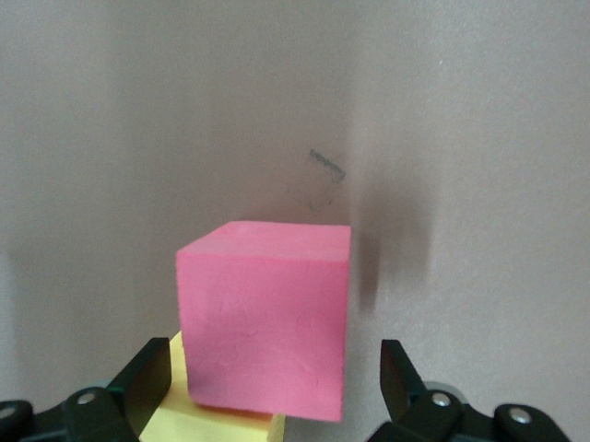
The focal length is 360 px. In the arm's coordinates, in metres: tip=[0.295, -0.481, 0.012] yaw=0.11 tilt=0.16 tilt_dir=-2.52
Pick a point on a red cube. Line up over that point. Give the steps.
Red cube: at (265, 318)
Where the gripper would land: (275, 359)
Gap right in the image ≈ 0.006 m, after correcting for the viewing angle (in raw pixels, the point is left of the landing spot)
Gap up in the image ≈ 0.039 m
Image right, in the arm's axes = (cos(yaw), sin(yaw)) = (cos(0.11), sin(0.11)) = (0.994, 0.110)
Image up, in the arm's axes = (-sin(yaw), cos(yaw)) = (-0.110, 0.994)
Move = gap right × image right + gap up × image up = 0.006 × (0.994, 0.110) + 0.039 × (-0.110, 0.994) = (0.002, 0.039) m
Target = tip + move = (0.295, -0.481) + (0.002, 0.039) = (0.297, -0.442) m
Distance to move = √(0.002² + 0.039²) = 0.039 m
Lined up before moving (within 0.02 m)? 0.039 ≥ 0.02, so no
